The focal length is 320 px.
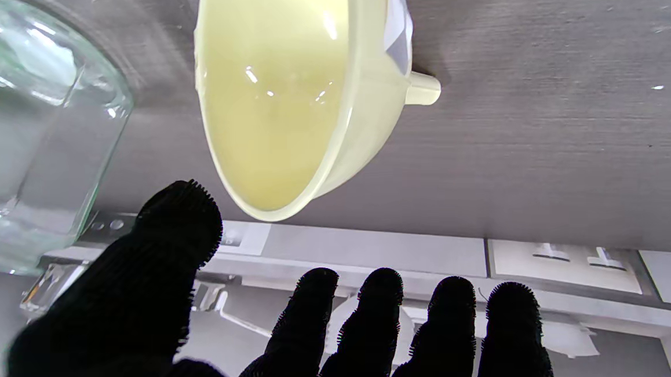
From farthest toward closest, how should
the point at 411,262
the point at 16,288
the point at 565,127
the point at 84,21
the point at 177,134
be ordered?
the point at 16,288 > the point at 411,262 > the point at 177,134 > the point at 565,127 > the point at 84,21

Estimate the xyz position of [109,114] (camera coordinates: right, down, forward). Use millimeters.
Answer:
(-159, -52, 227)

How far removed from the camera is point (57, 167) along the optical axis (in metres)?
0.175

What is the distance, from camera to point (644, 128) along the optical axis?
0.661 feet

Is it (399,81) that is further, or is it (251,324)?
(251,324)

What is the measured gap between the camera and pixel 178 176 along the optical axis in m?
0.391

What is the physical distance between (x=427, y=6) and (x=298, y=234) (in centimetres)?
37.9

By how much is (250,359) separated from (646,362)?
0.465m

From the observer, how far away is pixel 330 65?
17.0 centimetres

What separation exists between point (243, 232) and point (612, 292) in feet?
1.688

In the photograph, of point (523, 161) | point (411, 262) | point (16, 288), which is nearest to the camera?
point (523, 161)

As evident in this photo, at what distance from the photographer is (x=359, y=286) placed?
1.362 ft

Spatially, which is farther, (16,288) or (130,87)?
(16,288)

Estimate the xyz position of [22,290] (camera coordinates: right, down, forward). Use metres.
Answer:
(-0.550, 0.179, 0.543)

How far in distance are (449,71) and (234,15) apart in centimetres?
11.7

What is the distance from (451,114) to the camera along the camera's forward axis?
216 mm

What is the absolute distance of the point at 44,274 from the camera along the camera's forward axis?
549 millimetres

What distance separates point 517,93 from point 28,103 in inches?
11.85

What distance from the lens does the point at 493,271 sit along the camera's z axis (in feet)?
1.304

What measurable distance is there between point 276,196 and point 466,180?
221 mm

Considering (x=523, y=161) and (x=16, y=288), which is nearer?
(x=523, y=161)

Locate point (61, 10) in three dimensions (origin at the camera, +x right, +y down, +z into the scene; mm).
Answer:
(-153, -100, 181)

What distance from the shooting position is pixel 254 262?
0.475m
